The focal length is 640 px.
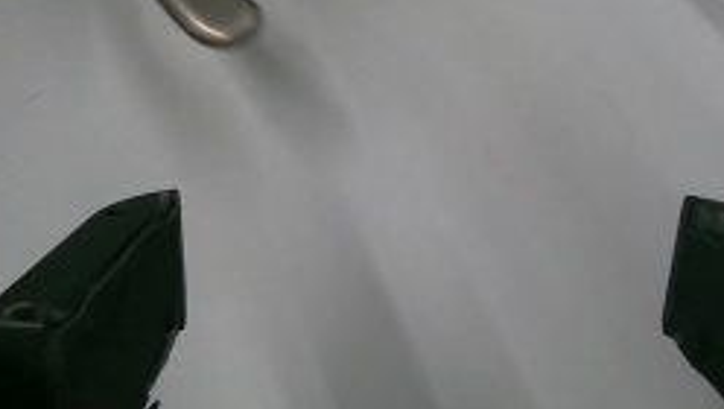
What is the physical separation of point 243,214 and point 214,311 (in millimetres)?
27

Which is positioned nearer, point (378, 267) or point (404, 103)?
point (378, 267)

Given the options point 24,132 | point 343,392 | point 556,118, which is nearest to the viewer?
point 343,392

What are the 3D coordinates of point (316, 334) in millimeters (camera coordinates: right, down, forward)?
(-11, 31, 154)

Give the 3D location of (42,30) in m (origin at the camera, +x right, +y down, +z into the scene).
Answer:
(-0.111, -0.061, 0.218)

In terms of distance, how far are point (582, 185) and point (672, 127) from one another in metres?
0.031

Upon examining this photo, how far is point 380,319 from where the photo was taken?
15.4 centimetres

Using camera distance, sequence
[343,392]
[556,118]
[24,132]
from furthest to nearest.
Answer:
[24,132] → [556,118] → [343,392]

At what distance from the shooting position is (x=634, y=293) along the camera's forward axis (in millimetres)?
150

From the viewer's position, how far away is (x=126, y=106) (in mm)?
197

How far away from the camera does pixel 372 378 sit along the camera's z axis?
14.8 centimetres

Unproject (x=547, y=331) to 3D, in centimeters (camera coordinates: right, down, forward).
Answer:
(4.3, 2.9, 14.8)

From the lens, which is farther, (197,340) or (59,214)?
(59,214)

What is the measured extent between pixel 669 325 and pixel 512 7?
13.0 centimetres

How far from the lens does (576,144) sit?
0.171 m

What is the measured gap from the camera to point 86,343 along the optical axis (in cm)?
6.6

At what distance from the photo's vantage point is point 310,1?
0.209 meters

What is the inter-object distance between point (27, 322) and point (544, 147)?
0.140 meters

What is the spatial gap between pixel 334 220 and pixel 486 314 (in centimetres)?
4.6

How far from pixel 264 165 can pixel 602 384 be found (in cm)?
10.3

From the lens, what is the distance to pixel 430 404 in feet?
0.470

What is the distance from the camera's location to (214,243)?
170mm

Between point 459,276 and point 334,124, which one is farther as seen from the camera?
point 334,124
